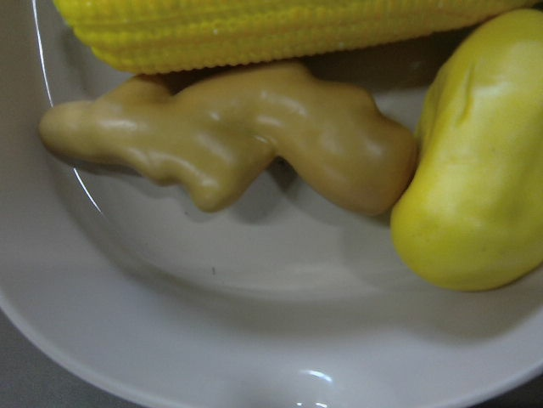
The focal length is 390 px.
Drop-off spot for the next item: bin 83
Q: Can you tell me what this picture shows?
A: It shows a light-coloured dish holding what look like artificial foods: a yellow corn cob, a tan knobbly ginger root and a smooth yellow rounded item.
Q: The surface at x=54, y=70 is further than the surface at x=456, y=82 by how much? Round it.
A: 4 centimetres
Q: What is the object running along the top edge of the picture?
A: A yellow corn cob
Q: How much distance separates the camera from the surface at x=256, y=96? Round it.
A: 13 centimetres
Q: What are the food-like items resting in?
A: A whitish dish or bowl
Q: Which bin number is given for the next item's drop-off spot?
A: The next item should go to bin 83.
Q: What's the distance from my viewpoint to the surface at x=120, y=171? Round it.
A: 16 centimetres
Q: The surface at x=84, y=213 vs the ginger at pixel x=228, y=145, which is nearer the lens?
A: The ginger at pixel x=228, y=145
